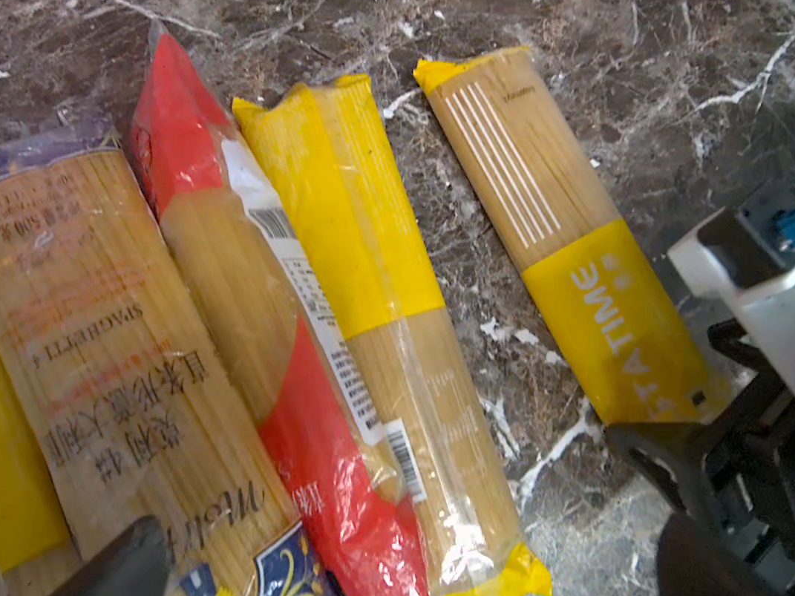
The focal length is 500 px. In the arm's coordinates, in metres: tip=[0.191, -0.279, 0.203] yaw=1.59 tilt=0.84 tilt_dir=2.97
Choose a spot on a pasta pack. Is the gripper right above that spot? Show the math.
Pasta pack: pixel (137, 414)
Spot straight below the gripper: (336, 495)
Gap right in the image ≈ -0.083 m
Gap up in the image ≈ 0.031 m
Image right, in the arm's axes = (cos(yaw), sin(yaw)) = (cos(1.59), sin(1.59)) = (-0.019, 1.000)
Image up, in the arm's axes = (-sin(yaw), cos(yaw)) = (-1.000, -0.019)
Move = gap right × image right + gap up × image up = -0.083 × (-0.019, 1.000) + 0.031 × (-1.000, -0.019) = (-0.029, -0.084) m
Goal = tip + move = (0.191, -0.279) + (-0.029, -0.084) = (0.162, -0.363) m
Distance to move = √((-0.029)² + (-0.084)²) = 0.089 m
Lined up (within 0.02 m)? 0.089 ≥ 0.02, so no
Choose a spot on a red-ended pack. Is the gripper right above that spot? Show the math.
Red-ended pack: pixel (226, 228)
Spot straight below the gripper: (336, 495)
Gap right in the image ≈ -0.058 m
Gap up in the image ≈ 0.112 m
Image right, in the arm's axes = (cos(yaw), sin(yaw)) = (cos(1.59), sin(1.59)) = (-0.019, 1.000)
Image up, in the arm's axes = (-sin(yaw), cos(yaw)) = (-1.000, -0.019)
Move = gap right × image right + gap up × image up = -0.058 × (-0.019, 1.000) + 0.112 × (-1.000, -0.019) = (-0.111, -0.060) m
Goal = tip + move = (0.191, -0.279) + (-0.111, -0.060) = (0.080, -0.339) m
Distance to move = √((-0.111)² + (-0.060)²) = 0.126 m
Lined up (within 0.02 m)? 0.126 ≥ 0.02, so no
